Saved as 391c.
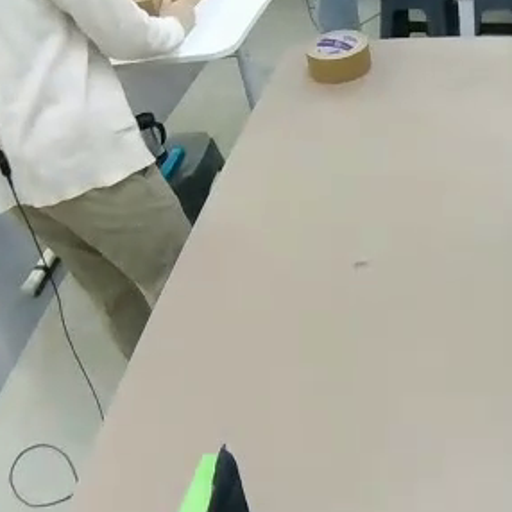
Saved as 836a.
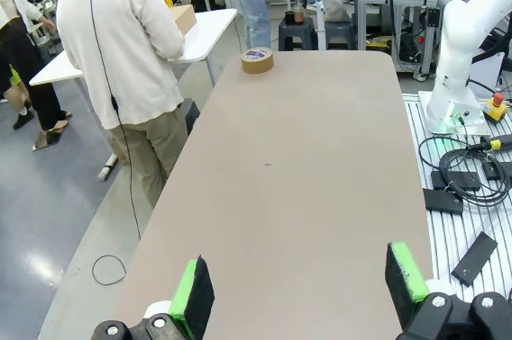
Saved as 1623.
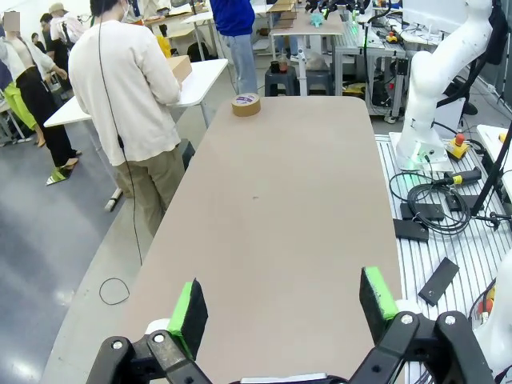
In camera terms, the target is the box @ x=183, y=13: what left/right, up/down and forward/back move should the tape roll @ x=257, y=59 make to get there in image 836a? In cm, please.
Left: 35.3 cm, up: 34.4 cm and forward: 32.2 cm
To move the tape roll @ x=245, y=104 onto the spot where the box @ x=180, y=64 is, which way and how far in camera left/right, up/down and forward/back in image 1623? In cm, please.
Left: 35.4 cm, up: 34.2 cm and forward: 32.7 cm
